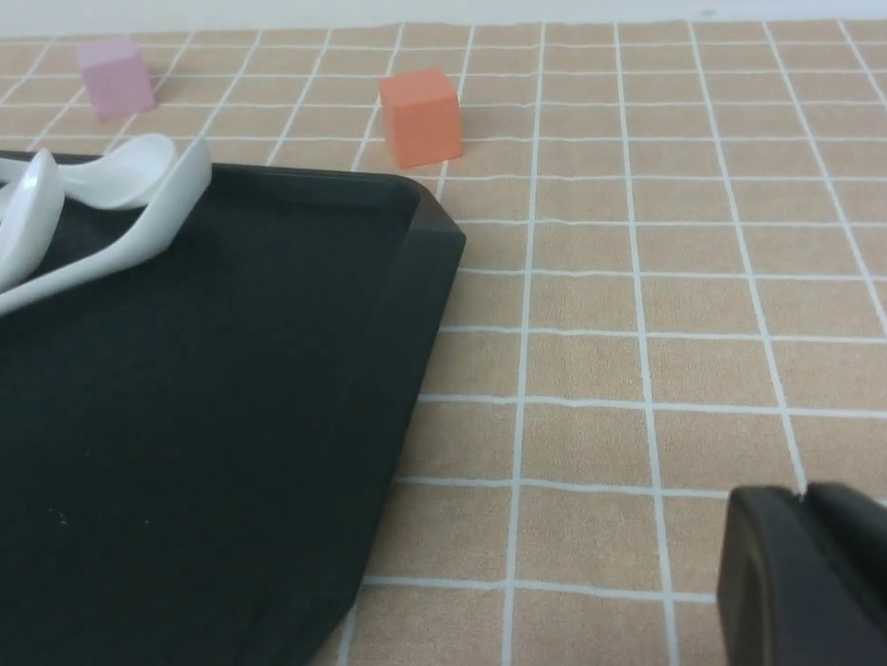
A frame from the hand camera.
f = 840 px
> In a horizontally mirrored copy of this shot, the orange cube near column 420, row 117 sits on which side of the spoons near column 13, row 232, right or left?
Left.
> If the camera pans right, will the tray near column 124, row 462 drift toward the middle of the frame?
No.
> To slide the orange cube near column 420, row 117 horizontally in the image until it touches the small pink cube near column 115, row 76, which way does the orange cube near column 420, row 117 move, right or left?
Left.
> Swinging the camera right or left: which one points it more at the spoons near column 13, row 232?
Left.
